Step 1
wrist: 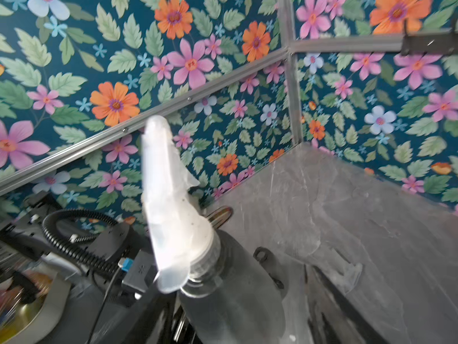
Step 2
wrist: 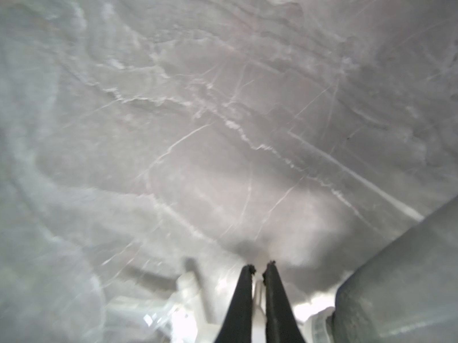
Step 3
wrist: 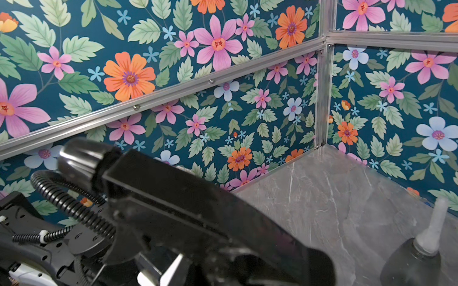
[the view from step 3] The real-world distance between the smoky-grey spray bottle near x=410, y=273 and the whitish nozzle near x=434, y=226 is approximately 11.0 centimetres.
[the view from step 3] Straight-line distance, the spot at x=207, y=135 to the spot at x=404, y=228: 57.6 centimetres.
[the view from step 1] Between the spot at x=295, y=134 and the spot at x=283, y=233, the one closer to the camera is the spot at x=283, y=233.
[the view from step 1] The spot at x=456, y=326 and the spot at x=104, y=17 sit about 97.0 centimetres from each other.
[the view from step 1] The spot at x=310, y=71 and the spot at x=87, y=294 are 104.9 centimetres apart.
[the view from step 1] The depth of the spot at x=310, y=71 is 69.2 centimetres.
